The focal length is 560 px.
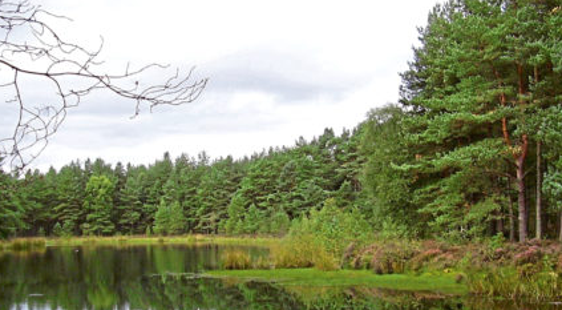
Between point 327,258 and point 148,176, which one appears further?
point 148,176

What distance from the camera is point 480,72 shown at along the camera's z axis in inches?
781

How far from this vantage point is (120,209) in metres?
71.5

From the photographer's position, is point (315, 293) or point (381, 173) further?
point (381, 173)

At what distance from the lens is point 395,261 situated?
1826 cm

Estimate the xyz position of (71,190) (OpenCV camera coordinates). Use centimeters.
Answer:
(-2484, 425, 6584)

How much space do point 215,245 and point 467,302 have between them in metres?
36.8

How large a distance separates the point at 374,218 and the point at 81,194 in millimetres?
46406

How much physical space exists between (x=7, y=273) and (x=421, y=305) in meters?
17.2

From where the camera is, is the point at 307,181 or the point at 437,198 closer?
the point at 437,198

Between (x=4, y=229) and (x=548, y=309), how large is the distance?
156ft

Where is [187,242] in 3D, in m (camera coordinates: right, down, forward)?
(-9.13, 8.61, 54.64)

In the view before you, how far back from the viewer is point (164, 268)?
2463 centimetres

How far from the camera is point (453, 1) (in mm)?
24447

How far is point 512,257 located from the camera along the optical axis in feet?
47.8

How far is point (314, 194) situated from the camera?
176ft

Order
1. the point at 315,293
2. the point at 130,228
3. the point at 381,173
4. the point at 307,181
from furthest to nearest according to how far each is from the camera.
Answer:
the point at 130,228 > the point at 307,181 > the point at 381,173 > the point at 315,293

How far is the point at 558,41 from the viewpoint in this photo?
49.3 ft

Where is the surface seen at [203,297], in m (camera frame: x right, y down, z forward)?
(-2.13, 3.93, 15.34)

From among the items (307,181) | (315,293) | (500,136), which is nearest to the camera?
(315,293)

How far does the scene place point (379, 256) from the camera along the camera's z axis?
18518mm

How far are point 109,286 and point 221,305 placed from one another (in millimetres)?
5860

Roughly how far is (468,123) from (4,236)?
43.8 metres
